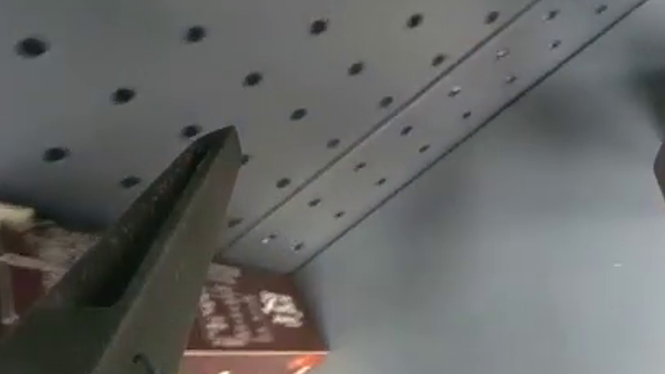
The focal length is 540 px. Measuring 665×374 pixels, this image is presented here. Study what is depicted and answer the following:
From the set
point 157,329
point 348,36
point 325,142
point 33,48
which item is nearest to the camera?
point 157,329

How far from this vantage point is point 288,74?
0.557 ft

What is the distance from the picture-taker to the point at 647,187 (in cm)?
20.8

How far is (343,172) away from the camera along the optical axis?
224mm

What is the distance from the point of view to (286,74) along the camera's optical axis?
169mm

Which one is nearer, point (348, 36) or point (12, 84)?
point (12, 84)

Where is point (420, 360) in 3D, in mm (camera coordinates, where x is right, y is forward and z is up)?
(38, 229, -74)

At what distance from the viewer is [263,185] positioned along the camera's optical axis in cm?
20.8

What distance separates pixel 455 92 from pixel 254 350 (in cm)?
12.7

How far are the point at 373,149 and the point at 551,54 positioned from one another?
91mm

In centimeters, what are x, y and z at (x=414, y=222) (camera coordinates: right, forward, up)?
(3.9, 24.9, -1.7)

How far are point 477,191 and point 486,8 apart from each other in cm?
8.7

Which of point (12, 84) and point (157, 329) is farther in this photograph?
point (12, 84)

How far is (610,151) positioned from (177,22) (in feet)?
0.584

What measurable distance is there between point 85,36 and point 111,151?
0.039 metres

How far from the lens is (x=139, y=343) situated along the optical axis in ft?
0.279

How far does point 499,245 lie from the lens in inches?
8.99

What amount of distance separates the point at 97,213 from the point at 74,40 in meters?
0.064

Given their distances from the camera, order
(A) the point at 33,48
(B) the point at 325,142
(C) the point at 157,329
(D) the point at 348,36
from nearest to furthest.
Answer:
1. (C) the point at 157,329
2. (A) the point at 33,48
3. (D) the point at 348,36
4. (B) the point at 325,142

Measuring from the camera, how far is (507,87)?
0.230 m

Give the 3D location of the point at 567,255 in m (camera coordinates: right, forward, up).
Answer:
(0.098, 0.214, -0.029)

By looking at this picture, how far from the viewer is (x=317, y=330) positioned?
254 mm
